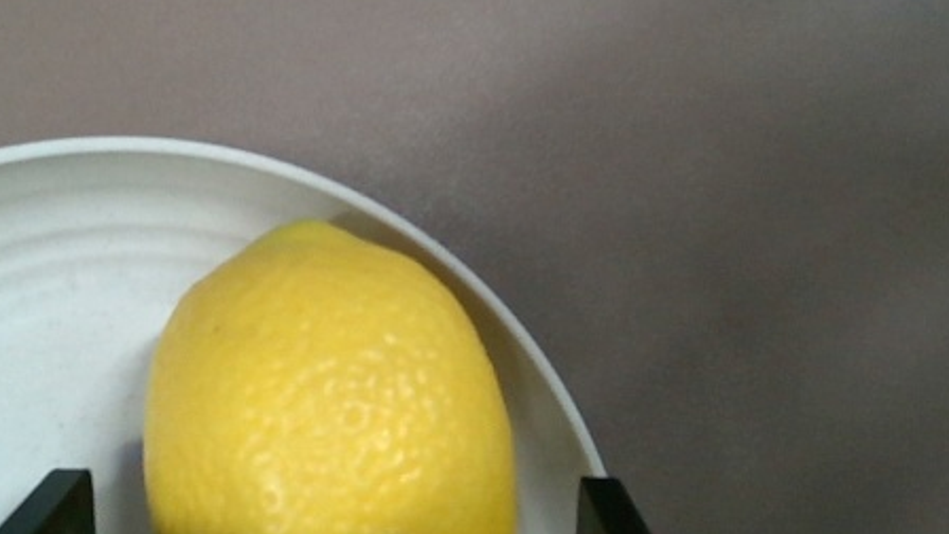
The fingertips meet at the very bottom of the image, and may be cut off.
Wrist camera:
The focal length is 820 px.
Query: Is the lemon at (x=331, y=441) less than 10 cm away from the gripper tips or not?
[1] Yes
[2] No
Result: 1
